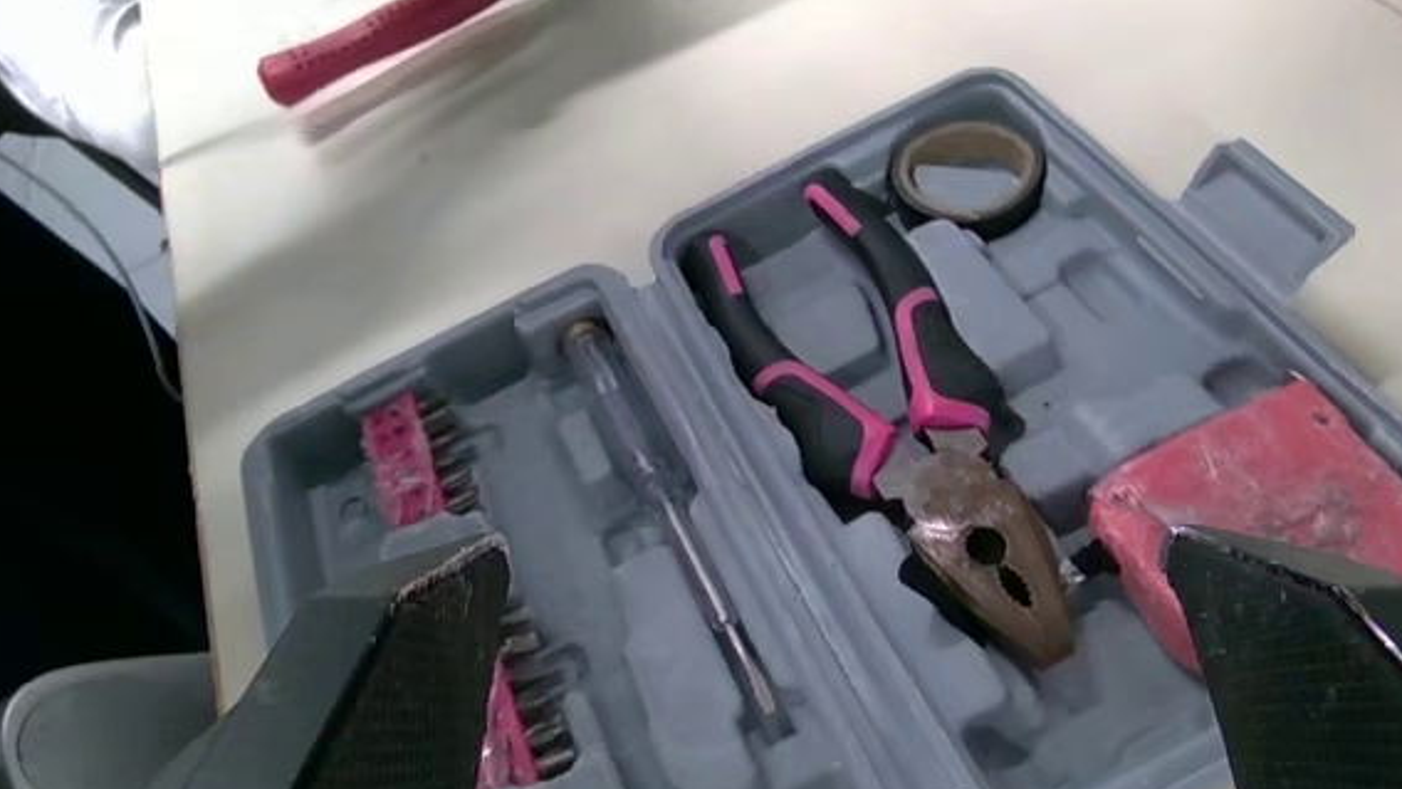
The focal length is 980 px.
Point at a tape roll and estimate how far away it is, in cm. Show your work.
Location: (953, 144)
Edges: (892, 165), (1043, 189)
Span in pixels = sqrt((1043 - 892)^2 + (189 - 165)^2) = 153 px
Actual span: about 4.3 cm
Depth = focal length * actual span / span in pixels = 980 * 4.3 / 153 = 27.5 cm
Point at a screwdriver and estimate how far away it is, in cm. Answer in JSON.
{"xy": [589, 347], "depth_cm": 27.0}
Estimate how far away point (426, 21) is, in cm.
39.0
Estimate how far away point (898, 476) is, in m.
0.222
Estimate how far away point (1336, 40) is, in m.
0.282
